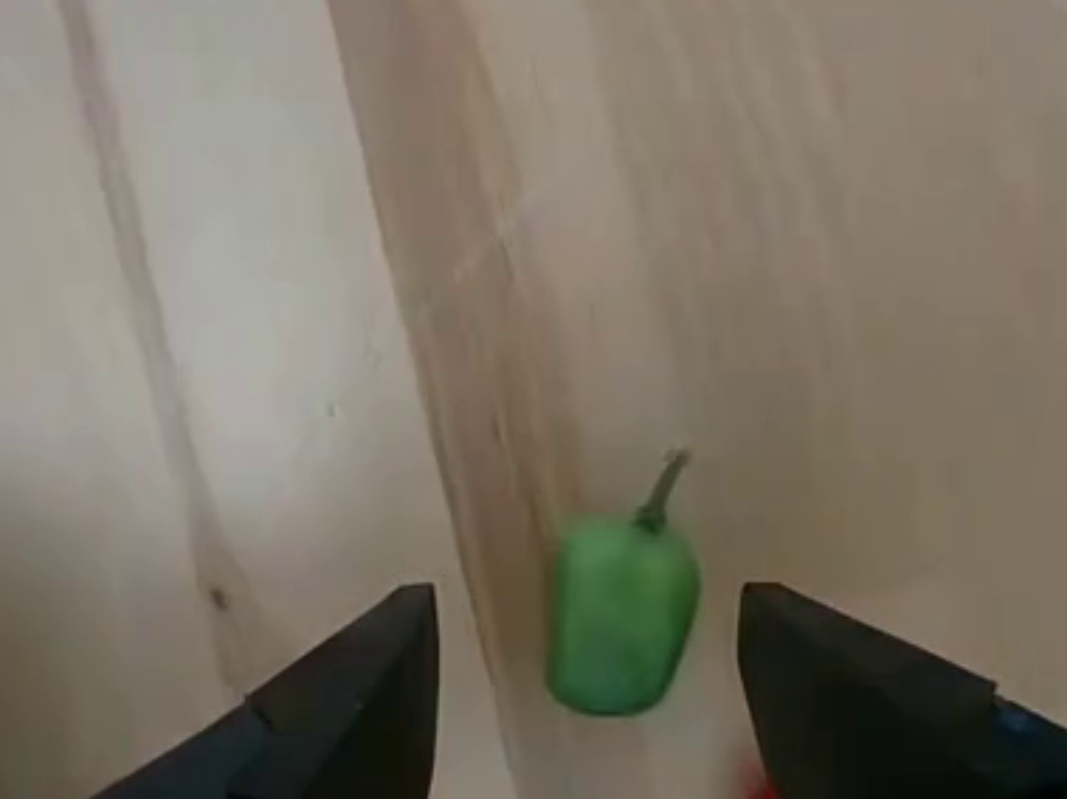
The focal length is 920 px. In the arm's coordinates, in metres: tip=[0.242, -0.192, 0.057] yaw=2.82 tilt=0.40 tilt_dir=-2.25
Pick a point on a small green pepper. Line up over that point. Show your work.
Small green pepper: at (620, 611)
Where the gripper would land: (519, 597)
Offset right in the picture ≈ 0.013 m
Offset up in the picture ≈ 0.000 m
Picture right, in the arm's axes = (cos(yaw), sin(yaw)) = (cos(2.82), sin(2.82)) = (-0.949, 0.316)
Picture up, in the arm's axes = (-sin(yaw), cos(yaw)) = (-0.316, -0.949)
Move = offset right × picture right + offset up × picture up = 0.013 × (-0.949, 0.316) + 0.000 × (-0.316, -0.949) = (-0.012, 0.004) m
Target = tip + move = (0.242, -0.192) + (-0.012, 0.004) = (0.230, -0.188) m
Length of the move = √((-0.012)² + 0.004²) = 0.013 m
Lined up before moving (within 0.02 m)? 0.013 < 0.02, so yes
